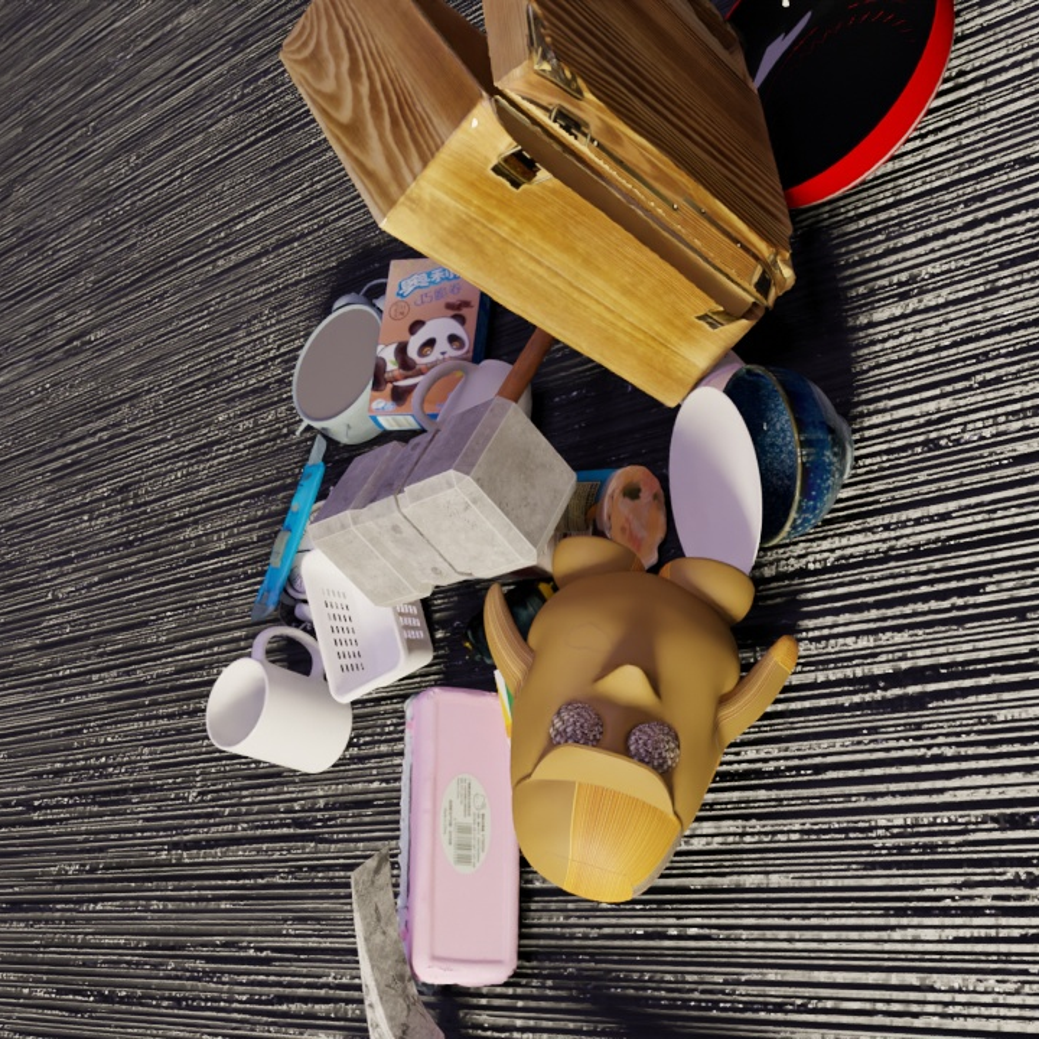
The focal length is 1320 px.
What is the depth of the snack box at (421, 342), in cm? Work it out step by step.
Opposite edges: (432, 259), (409, 430)
Physical size ~ 14.6 cm
Size in pixels = sqrt((432 - 409)**2 + (430 - 259)**2) = 173 px
Distance = focal length * physical size / size in pixels = 1320 * 14.6 / 173 = 111.4 cm
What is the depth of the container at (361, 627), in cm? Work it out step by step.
Opposite edges: (314, 549), (356, 700)
Physical size ~ 12.4 cm
Size in pixels = sqrt((356 - 314)**2 + (700 - 549)**2) = 157 px
Distance = focal length * physical size / size in pixels = 1320 * 12.4 / 157 = 104.3 cm
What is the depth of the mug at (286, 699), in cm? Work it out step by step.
Opposite edges: (284, 625), (284, 768)
Physical size ~ 11.5 cm
Size in pixels = 768 - 625 = 143 px
Distance = focal length * physical size / size in pixels = 1320 * 11.5 / 143 = 106.2 cm
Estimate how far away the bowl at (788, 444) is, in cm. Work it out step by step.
Opposite edges: (753, 364), (795, 537)
Physical size ~ 11.2 cm
Size in pixels = sqrt((795 - 753)**2 + (537 - 364)**2) = 178 px
Distance = focal length * physical size / size in pixels = 1320 * 11.2 / 178 = 83.1 cm
